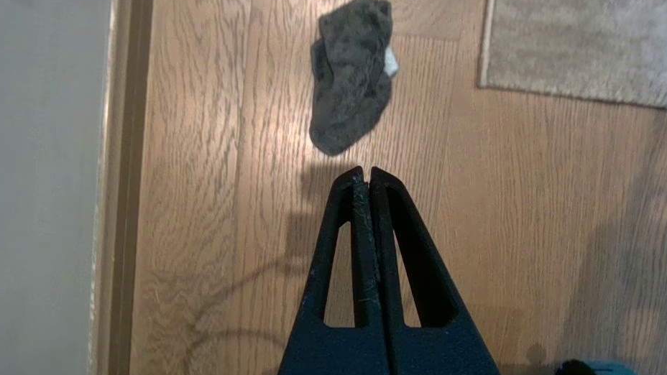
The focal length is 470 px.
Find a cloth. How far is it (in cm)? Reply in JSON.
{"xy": [350, 73], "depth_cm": 50.6}
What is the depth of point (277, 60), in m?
0.566
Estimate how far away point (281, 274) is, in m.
0.596
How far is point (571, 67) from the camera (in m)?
0.566
